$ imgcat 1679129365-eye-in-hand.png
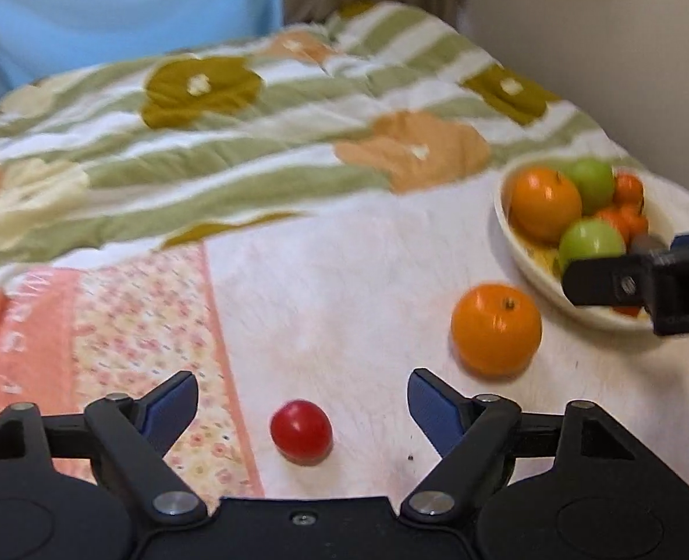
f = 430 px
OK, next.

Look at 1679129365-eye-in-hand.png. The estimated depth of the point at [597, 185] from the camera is thirty-two centimetres.
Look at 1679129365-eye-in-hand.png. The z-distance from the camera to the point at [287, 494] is twenty-one centimetres.
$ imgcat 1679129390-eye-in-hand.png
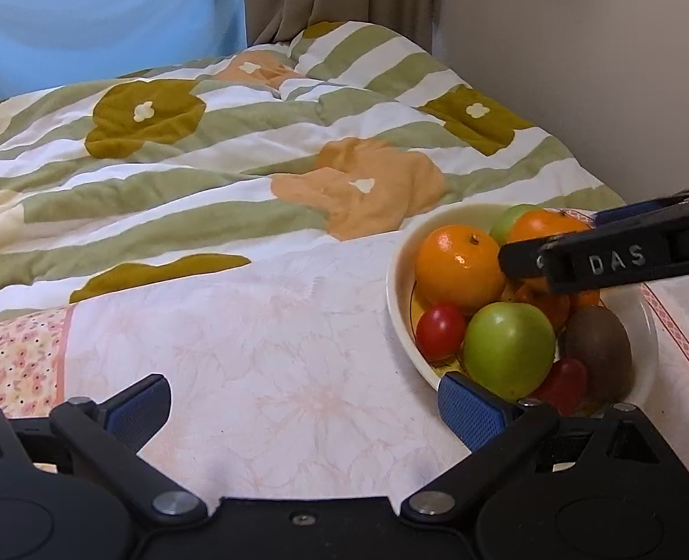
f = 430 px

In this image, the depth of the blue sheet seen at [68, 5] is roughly eighty-nine centimetres.
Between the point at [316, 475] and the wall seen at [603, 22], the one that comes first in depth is the point at [316, 475].
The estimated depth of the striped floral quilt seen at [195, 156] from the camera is sixty-nine centimetres.
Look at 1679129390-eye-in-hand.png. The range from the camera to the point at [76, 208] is fifty-nine centimetres.
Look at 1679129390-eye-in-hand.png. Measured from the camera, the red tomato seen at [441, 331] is twenty-five centimetres away.
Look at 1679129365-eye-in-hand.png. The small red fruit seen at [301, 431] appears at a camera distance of twenty-one centimetres.
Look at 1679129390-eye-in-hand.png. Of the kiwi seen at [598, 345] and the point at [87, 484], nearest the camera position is the point at [87, 484].
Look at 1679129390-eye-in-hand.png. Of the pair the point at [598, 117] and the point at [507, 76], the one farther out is the point at [507, 76].
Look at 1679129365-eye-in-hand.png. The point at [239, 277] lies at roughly thirty centimetres from the camera.
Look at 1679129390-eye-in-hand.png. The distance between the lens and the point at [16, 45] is eighty-eight centimetres.
